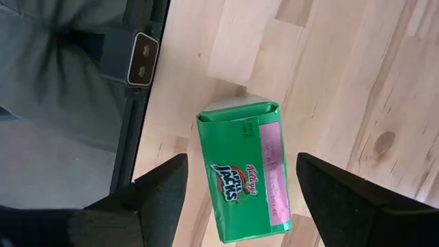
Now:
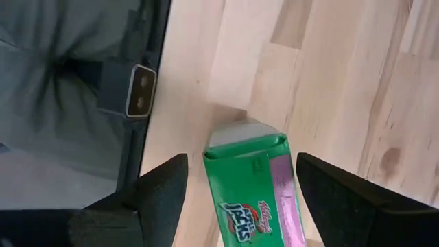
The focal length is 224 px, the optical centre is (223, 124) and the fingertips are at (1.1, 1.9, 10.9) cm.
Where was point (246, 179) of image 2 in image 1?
[236, 143]
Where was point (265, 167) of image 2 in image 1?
[255, 132]
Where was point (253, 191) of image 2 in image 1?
[242, 154]
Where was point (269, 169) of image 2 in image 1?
[258, 134]
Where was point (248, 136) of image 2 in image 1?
[242, 103]
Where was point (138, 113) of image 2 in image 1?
[139, 82]
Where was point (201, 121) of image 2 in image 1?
[201, 94]
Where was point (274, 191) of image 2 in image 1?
[262, 155]
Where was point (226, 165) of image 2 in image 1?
[218, 128]
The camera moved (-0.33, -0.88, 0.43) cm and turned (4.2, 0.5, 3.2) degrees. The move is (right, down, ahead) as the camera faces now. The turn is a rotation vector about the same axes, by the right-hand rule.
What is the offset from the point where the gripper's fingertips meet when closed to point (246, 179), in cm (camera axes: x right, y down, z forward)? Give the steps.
Match in image 1: (236, 143)
Lens distortion: small
Without the rotation = (236, 143) rotated by (-4.2, -0.5, -3.2) degrees = (236, 159)
Disparity in y = 159 - 179 = -20 px
Pixels from centre = 159 - 124 = 35 px
Depth = (focal length * move down - pixels from centre * move ahead) / disparity = (224 * (-0.88) - 35 * 0.43) / (-20) = (-197.12 - 15.05) / (-20) = -212.17 / (-20) = 10.6 cm
Right of the camera = (x - centre x) * depth / focal length = (246 - 223) * 10.6 / 224 = 1.1 cm
Down from the camera = (y - centre y) * depth / focal length = (179 - 124) * 10.6 / 224 = 2.6 cm
Offset = (right, down, depth) - fingertips = (1.1, 2.6, 10.6) - (1.1, 1.9, 10.9) = (0.0, 0.7, -0.3) cm
Between the fingers? yes
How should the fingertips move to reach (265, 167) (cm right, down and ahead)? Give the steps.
Match in image 1: (255, 132)
Lens distortion: small
Without the rotation = (255, 132) rotated by (-4.2, -0.5, -3.2) degrees = (254, 147)
Disparity in y = 147 - 167 = -20 px
Pixels from centre = 147 - 124 = 23 px
Depth = (focal length * move down - pixels from centre * move ahead) / disparity = (224 * (-0.88) - 23 * 0.43) / (-20) = (-197.12 - 9.89) / (-20) = -207.01 / (-20) = 10.4 cm
Right of the camera = (x - centre x) * depth / focal length = (265 - 223) * 10.4 / 224 = 1.9 cm
Down from the camera = (y - centre y) * depth / focal length = (167 - 124) * 10.4 / 224 = 2.0 cm
Offset = (right, down, depth) - fingertips = (1.9, 2.0, 10.4) - (1.1, 1.9, 10.9) = (0.8, 0.1, -0.5) cm
Between the fingers? yes
